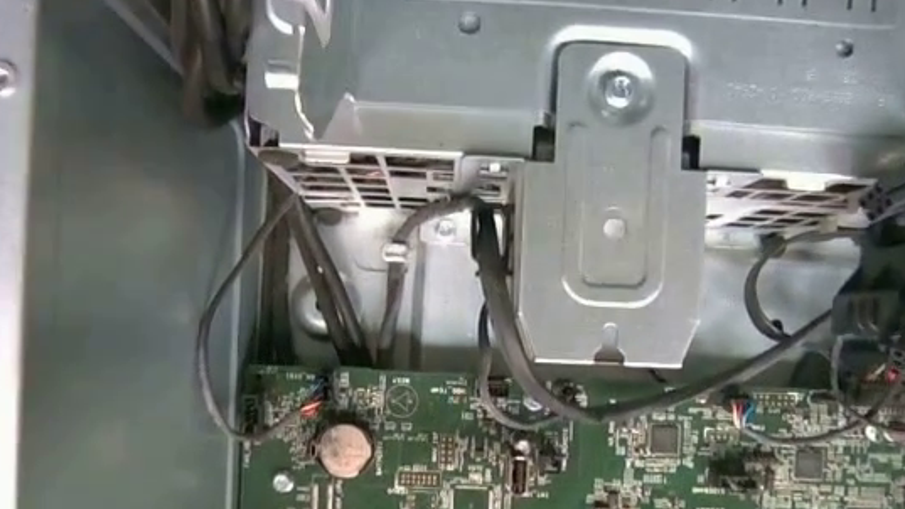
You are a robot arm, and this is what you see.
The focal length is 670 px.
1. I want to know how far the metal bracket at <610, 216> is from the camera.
Approximately 0.177 metres.
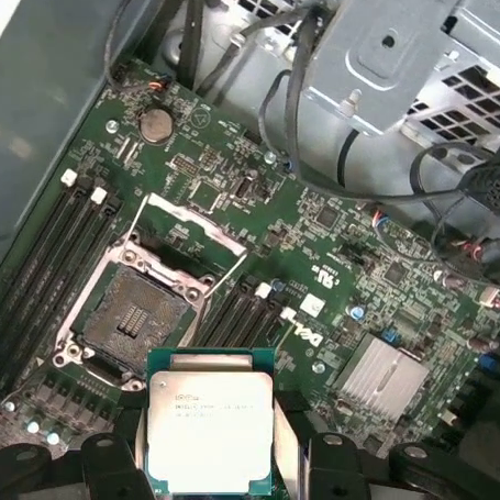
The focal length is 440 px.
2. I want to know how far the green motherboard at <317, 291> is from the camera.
Approximately 0.285 metres.
